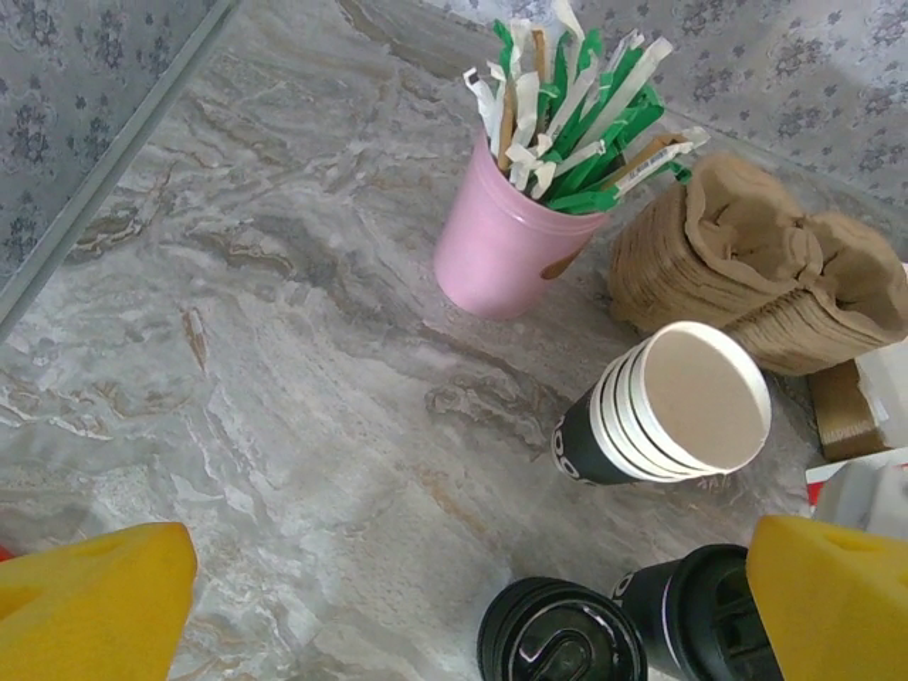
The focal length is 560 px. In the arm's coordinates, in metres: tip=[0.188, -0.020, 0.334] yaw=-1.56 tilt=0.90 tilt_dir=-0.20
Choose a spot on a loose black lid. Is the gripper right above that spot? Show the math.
Loose black lid: at (561, 632)
Going straight down, the gripper lands at: (348, 583)
Gap right in the picture ~ 0.129 m
Gap up in the picture ~ -0.027 m
Picture right, in the arm's axes = (cos(yaw), sin(yaw)) = (cos(-1.56), sin(-1.56)) = (0.011, -1.000)
Picture up, in the arm's axes = (-sin(yaw), cos(yaw)) = (1.000, 0.011)
Move = gap right * picture right + gap up * picture up = 0.129 * (0.011, -1.000) + (-0.027) * (1.000, 0.011) = (-0.026, -0.129) m
Goal = tip + move = (0.188, -0.020) + (-0.026, -0.129) = (0.162, -0.149) m
Length of the move = sqrt((-0.026)**2 + (-0.129)**2) = 0.132 m
Lined up (within 0.02 m)? 0.132 >= 0.02, so no
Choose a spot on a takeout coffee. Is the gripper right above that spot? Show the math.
Takeout coffee: at (694, 617)
Going straight down, the gripper lands at: (348, 583)
Gap right in the picture ~ 0.188 m
Gap up in the picture ~ -0.018 m
Picture right, in the arm's axes = (cos(yaw), sin(yaw)) = (cos(-1.56), sin(-1.56)) = (0.011, -1.000)
Picture up, in the arm's axes = (-sin(yaw), cos(yaw)) = (1.000, 0.011)
Move = gap right * picture right + gap up * picture up = 0.188 * (0.011, -1.000) + (-0.018) * (1.000, 0.011) = (-0.016, -0.188) m
Goal = tip + move = (0.188, -0.020) + (-0.016, -0.188) = (0.172, -0.208) m
Length of the move = sqrt((-0.016)**2 + (-0.188)**2) = 0.189 m
Lined up (within 0.02 m)? 0.189 >= 0.02, so no
